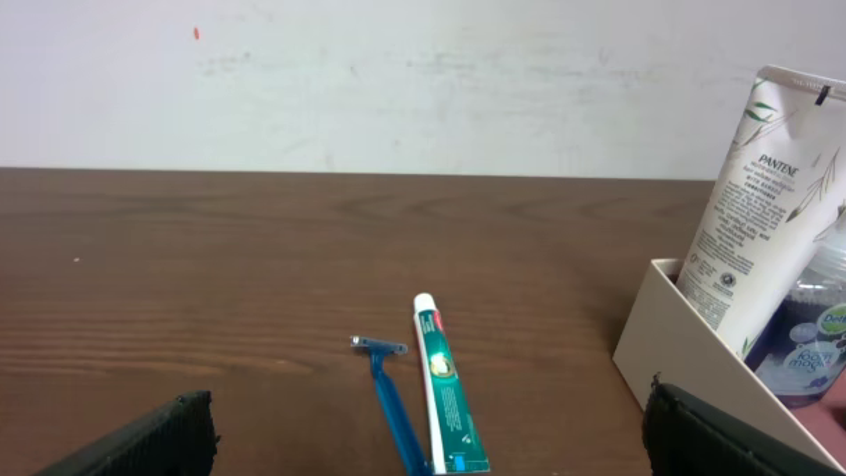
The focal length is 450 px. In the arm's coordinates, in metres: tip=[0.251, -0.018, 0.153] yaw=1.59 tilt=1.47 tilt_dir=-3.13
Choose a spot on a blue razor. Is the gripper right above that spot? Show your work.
Blue razor: pixel (379, 348)
Going straight down, the gripper lands: below the picture
Error right in the picture ~ -0.017 m
Error up in the picture ~ 0.184 m
Picture right, in the arm's axes = (cos(yaw), sin(yaw)) = (cos(1.59), sin(1.59)) = (-0.019, 1.000)
Picture up, in the arm's axes = (-sin(yaw), cos(yaw)) = (-1.000, -0.019)
Move = error right * picture right + error up * picture up = -0.017 * (-0.019, 1.000) + 0.184 * (-1.000, -0.019) = (-0.184, -0.020) m
Goal = tip + move = (0.251, -0.018) + (-0.184, -0.020) = (0.067, -0.038) m
Length of the move = sqrt((-0.184)**2 + (-0.020)**2) = 0.185 m
Lined up (within 0.02 m)? 0.185 >= 0.02, so no
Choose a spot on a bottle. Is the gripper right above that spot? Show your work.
Bottle: pixel (809, 343)
Going straight down, the gripper lands: below the picture
Error right in the picture ~ 0.245 m
Error up in the picture ~ 0.139 m
Picture right, in the arm's axes = (cos(yaw), sin(yaw)) = (cos(1.59), sin(1.59)) = (-0.019, 1.000)
Picture up, in the arm's axes = (-sin(yaw), cos(yaw)) = (-1.000, -0.019)
Move = error right * picture right + error up * picture up = 0.245 * (-0.019, 1.000) + 0.139 * (-1.000, -0.019) = (-0.144, 0.242) m
Goal = tip + move = (0.251, -0.018) + (-0.144, 0.242) = (0.107, 0.224) m
Length of the move = sqrt((-0.144)**2 + 0.242**2) = 0.282 m
Lined up (within 0.02 m)? 0.282 >= 0.02, so no
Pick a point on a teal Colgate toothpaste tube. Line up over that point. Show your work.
Teal Colgate toothpaste tube: pixel (455, 446)
Going straight down, the gripper lands: below the picture
Error right in the picture ~ 0.034 m
Error up in the picture ~ 0.101 m
Picture right, in the arm's axes = (cos(yaw), sin(yaw)) = (cos(1.59), sin(1.59)) = (-0.019, 1.000)
Picture up, in the arm's axes = (-sin(yaw), cos(yaw)) = (-1.000, -0.019)
Move = error right * picture right + error up * picture up = 0.034 * (-0.019, 1.000) + 0.101 * (-1.000, -0.019) = (-0.102, 0.032) m
Goal = tip + move = (0.251, -0.018) + (-0.102, 0.032) = (0.149, 0.014) m
Length of the move = sqrt((-0.102)**2 + 0.032**2) = 0.107 m
Lined up before moving (within 0.02 m)? 0.107 >= 0.02, so no
